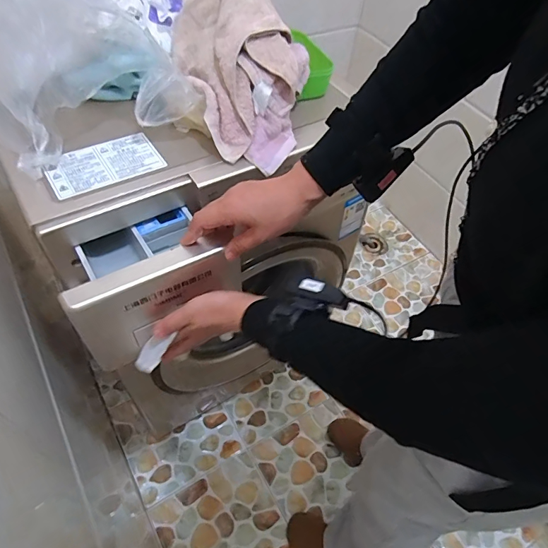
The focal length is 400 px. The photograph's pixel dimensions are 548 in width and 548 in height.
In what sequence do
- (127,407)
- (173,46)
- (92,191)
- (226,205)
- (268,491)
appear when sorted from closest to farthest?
(226,205) → (92,191) → (173,46) → (268,491) → (127,407)

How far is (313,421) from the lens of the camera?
1.206m

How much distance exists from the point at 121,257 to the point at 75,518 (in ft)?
2.624

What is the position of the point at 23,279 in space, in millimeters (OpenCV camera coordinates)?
(-916, 21, 1501)

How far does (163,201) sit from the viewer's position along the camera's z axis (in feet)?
1.873

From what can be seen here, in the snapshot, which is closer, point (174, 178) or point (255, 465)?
point (174, 178)

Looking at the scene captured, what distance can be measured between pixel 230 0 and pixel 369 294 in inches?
43.19

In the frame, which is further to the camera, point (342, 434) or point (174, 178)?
point (342, 434)

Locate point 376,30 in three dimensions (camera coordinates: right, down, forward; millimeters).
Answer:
(395, -938, 1578)

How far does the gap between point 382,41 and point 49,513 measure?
6.254ft

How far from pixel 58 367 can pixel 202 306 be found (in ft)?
3.056

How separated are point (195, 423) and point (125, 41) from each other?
966 millimetres

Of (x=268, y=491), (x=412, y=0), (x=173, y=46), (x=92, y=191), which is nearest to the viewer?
(x=92, y=191)

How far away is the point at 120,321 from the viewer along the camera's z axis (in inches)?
18.90

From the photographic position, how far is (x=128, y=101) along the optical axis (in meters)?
0.666

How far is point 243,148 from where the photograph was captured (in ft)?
1.956

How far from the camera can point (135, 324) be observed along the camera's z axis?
0.497 meters

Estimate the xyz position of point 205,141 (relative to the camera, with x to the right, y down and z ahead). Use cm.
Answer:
(-10.4, -20.2, 62.7)

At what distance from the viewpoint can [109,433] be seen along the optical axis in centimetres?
116.2

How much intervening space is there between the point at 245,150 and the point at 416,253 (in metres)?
1.230

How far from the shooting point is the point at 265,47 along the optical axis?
0.598 metres

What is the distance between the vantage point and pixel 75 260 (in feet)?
1.824
